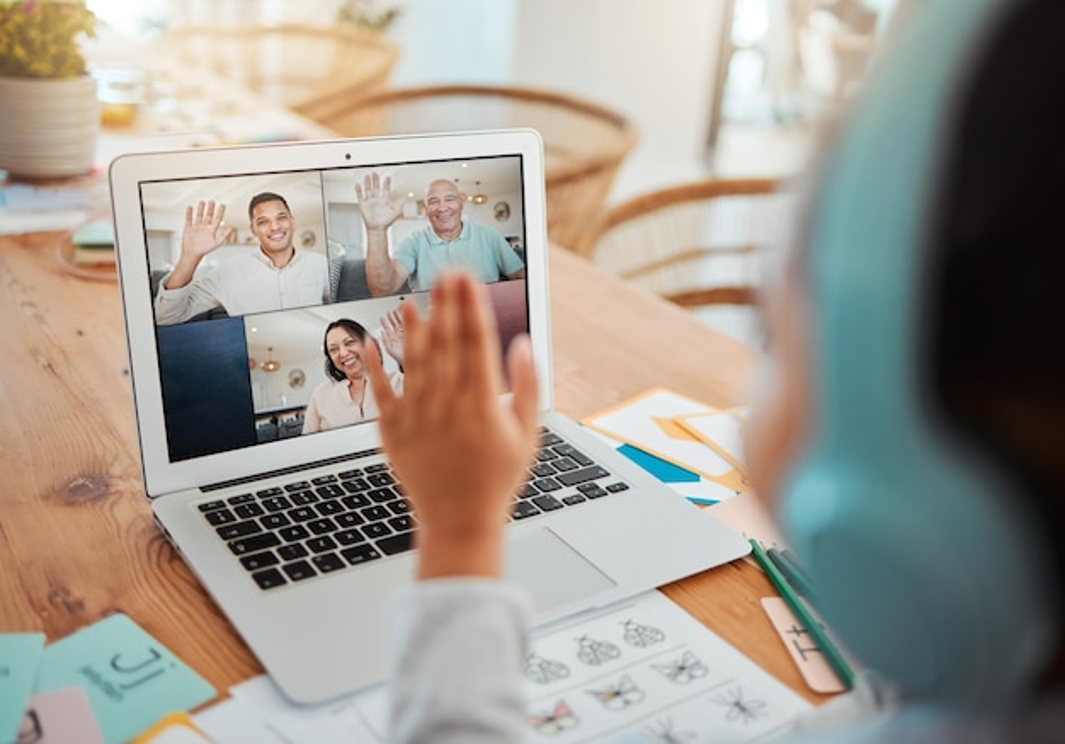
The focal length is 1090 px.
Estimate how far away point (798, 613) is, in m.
0.741
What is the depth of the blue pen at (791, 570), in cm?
78.3
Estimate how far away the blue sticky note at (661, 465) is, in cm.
94.6
